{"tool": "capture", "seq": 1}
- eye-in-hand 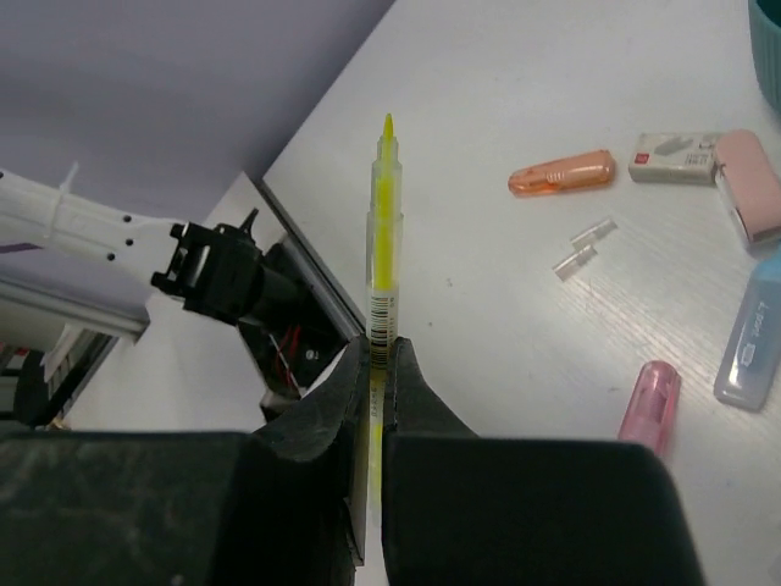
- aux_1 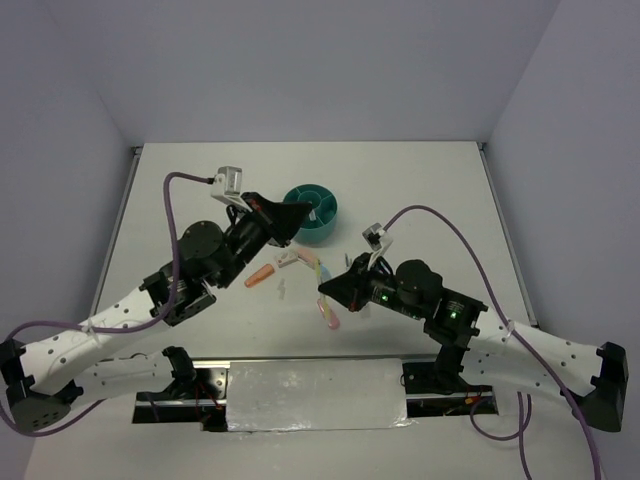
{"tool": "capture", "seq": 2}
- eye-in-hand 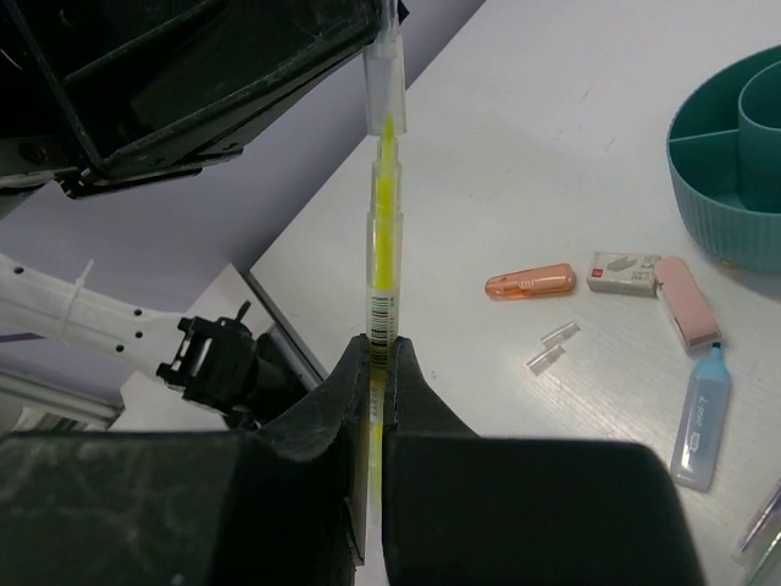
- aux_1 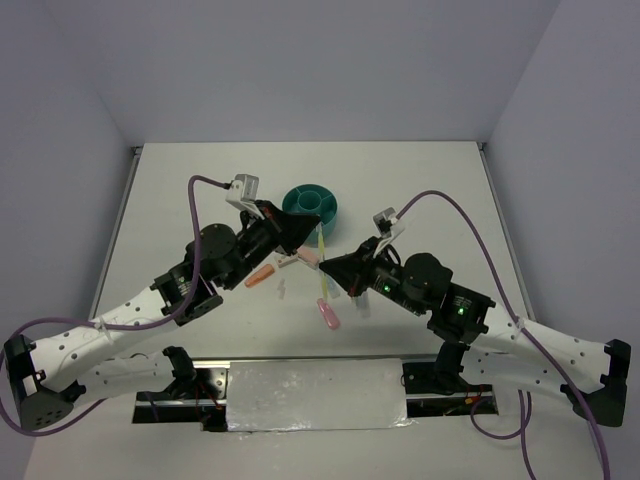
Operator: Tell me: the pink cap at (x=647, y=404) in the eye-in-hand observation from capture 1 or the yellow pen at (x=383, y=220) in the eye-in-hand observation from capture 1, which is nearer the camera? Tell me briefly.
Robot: The yellow pen is closer to the camera.
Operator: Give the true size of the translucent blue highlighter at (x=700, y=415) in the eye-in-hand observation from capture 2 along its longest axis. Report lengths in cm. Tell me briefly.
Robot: around 10.4 centimetres
